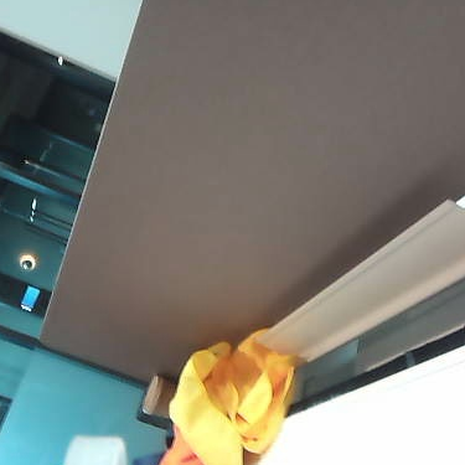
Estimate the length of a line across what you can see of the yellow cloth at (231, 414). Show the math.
Physical size ≈ 14.0 cm
Edge pixels: (177, 390), (277, 435)
Size in the image = √((277 − 177)² + (435 − 390)²) = 110 px
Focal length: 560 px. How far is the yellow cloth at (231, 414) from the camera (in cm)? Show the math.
Distance from the camera = focal length × physical size / size in the image = 560 × 14.0 / 110 = 71.3 cm
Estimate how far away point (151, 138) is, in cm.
52.6
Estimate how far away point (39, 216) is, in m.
5.338
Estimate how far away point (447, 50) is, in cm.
38.5
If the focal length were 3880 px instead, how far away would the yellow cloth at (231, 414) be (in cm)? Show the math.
Distance from the camera = focal length × physical size / size in the image = 3880 × 14.0 / 110 = 493.8 cm
